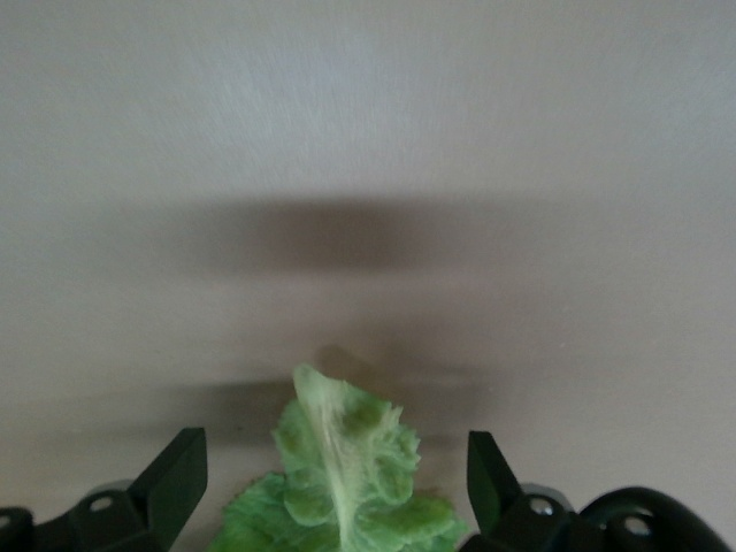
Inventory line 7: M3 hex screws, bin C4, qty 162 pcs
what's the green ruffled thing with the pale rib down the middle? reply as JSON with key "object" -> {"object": "lettuce leaf"}
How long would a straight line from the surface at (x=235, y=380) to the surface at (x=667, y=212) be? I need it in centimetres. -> 19.4 centimetres
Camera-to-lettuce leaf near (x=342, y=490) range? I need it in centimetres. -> 17.9 centimetres
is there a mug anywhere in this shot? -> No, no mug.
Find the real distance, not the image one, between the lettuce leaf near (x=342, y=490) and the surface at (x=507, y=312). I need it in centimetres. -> 10.0 centimetres
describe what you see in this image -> A green lettuce leaf sits between two black gripper fingers at the bottom of the frame, over a plain greyish surface with soft shadows.
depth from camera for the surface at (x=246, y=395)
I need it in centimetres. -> 18.8 centimetres
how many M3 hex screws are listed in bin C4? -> Bin C4 lists 162 pcs of M3 hex screws.
